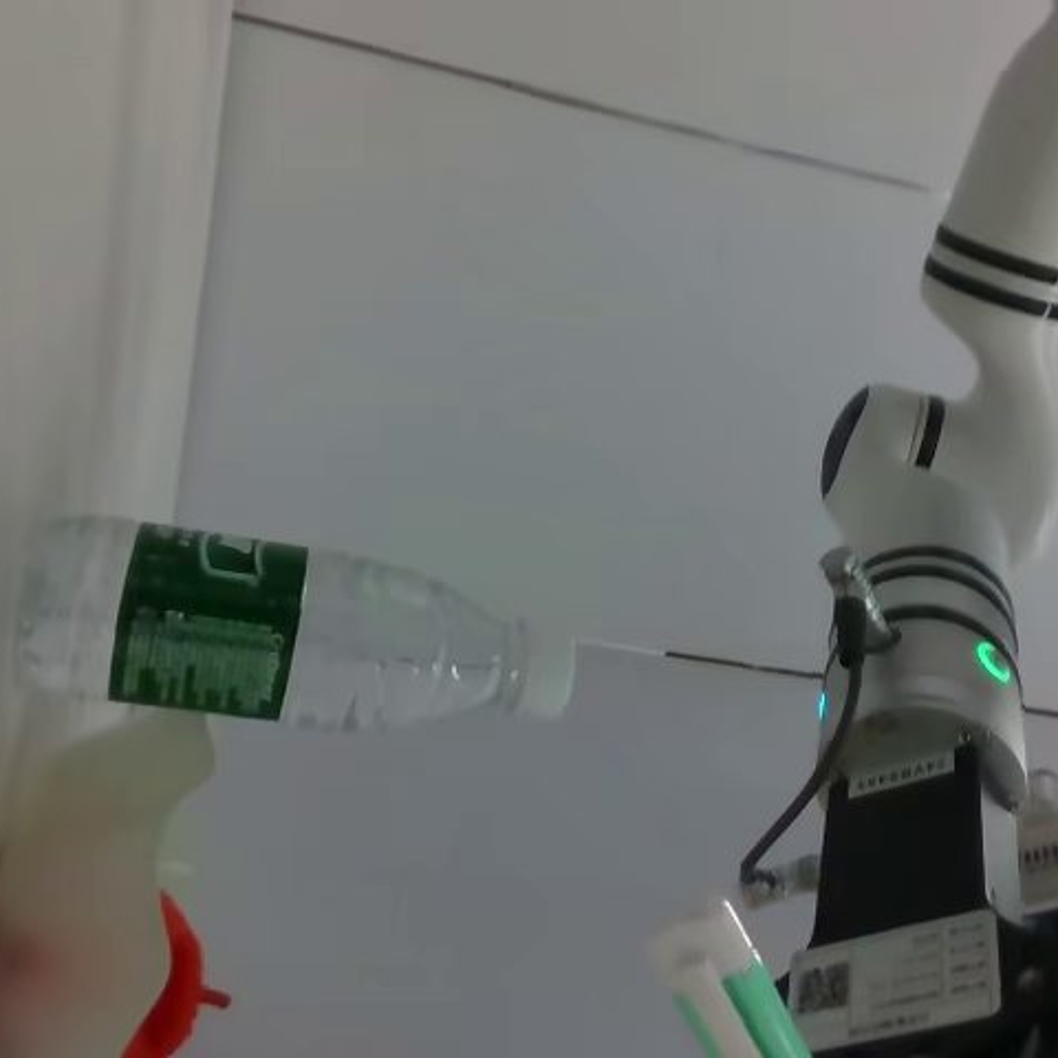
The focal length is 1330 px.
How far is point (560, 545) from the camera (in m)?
0.998
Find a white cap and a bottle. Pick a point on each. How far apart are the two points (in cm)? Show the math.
White cap: at (549, 662), depth ≈ 46.1 cm
Bottle: at (139, 611), depth ≈ 41.4 cm
Difference in the image plane ≈ 12.6 cm
Depth difference = 46.1 - 41.4 = 4.7 cm
Straight-line distance = √(difference in the image plane² + depth difference²) = √(12.6² + 4.7²) = 13.4 cm
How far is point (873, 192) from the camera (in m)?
0.875
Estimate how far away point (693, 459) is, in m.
0.971
